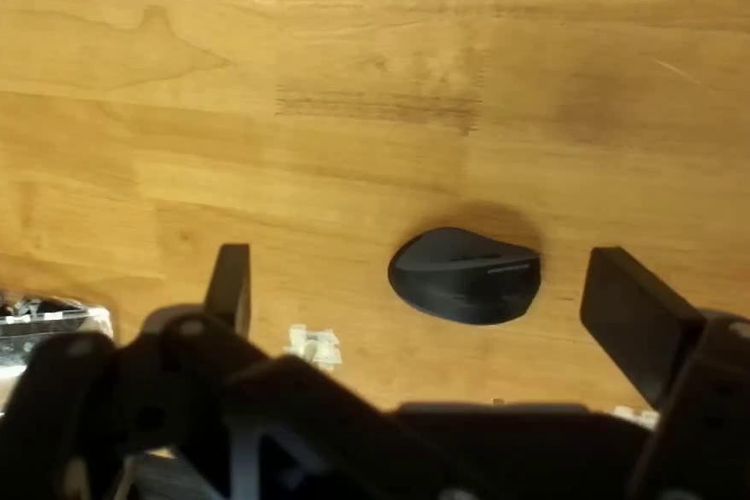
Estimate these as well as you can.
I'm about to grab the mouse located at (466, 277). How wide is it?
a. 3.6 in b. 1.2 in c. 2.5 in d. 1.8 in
c
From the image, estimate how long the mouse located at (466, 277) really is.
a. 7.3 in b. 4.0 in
b
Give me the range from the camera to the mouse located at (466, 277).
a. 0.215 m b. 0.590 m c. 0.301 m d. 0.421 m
d
